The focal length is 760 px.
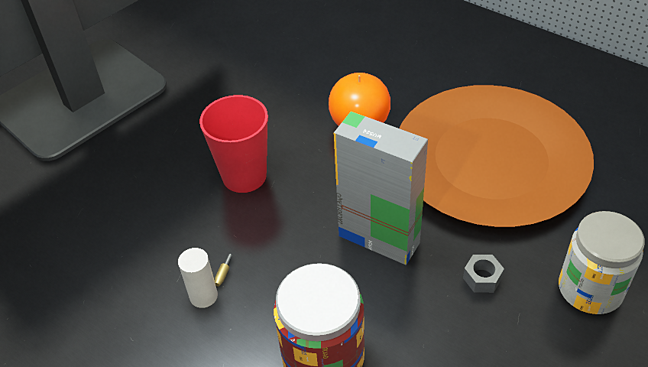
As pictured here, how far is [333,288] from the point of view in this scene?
2.430 ft

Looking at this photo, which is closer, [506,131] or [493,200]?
[493,200]

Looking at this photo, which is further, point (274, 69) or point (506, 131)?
point (274, 69)

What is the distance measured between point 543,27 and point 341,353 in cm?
70.7

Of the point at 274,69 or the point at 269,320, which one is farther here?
the point at 274,69

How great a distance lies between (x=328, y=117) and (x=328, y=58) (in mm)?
129

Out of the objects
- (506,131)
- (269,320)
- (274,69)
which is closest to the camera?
(269,320)

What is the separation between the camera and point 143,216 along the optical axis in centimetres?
96.5

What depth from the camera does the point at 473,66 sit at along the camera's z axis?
1.126 metres

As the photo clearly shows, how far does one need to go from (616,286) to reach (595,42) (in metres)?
0.506

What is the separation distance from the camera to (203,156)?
1.030 m

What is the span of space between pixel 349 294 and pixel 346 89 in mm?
349

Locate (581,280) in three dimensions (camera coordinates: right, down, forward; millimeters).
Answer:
(272, 103, 808)

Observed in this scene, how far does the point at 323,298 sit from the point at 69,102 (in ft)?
1.774

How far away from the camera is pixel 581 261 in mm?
791

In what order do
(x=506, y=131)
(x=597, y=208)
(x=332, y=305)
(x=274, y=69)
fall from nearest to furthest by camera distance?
(x=332, y=305), (x=597, y=208), (x=506, y=131), (x=274, y=69)

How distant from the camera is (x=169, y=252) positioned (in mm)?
925

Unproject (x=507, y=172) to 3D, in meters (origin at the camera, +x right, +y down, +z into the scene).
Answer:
(0.235, -0.014, 0.981)

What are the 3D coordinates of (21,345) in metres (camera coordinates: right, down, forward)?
(-0.338, 0.180, 0.849)

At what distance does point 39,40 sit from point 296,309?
0.541 metres

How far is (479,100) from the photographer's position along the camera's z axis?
1.061 m

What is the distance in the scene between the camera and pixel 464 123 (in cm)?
104.3

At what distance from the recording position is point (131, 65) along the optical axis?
1.149 meters
